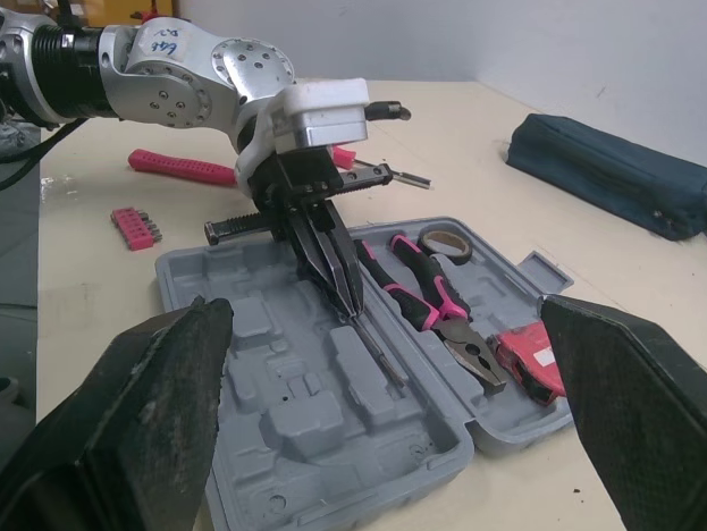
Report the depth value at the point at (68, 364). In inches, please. 9.4
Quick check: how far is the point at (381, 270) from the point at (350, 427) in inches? 4.9
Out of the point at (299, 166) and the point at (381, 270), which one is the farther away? point at (381, 270)
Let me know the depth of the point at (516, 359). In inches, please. 10.2
